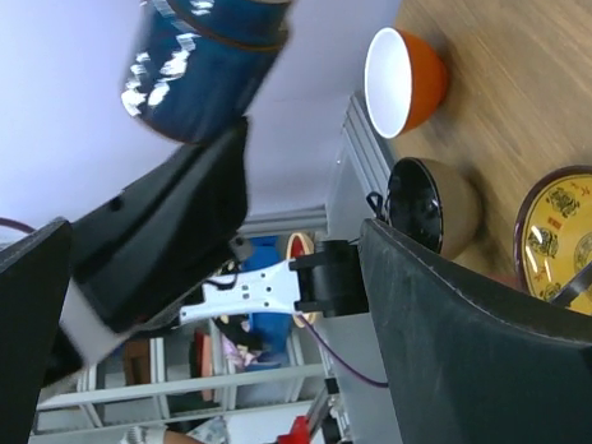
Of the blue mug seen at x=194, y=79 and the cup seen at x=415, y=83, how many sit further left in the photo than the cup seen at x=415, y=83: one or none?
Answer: one
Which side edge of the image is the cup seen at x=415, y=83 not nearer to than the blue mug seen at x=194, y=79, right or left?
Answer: left
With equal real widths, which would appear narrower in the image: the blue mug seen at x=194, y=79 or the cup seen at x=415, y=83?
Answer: the cup
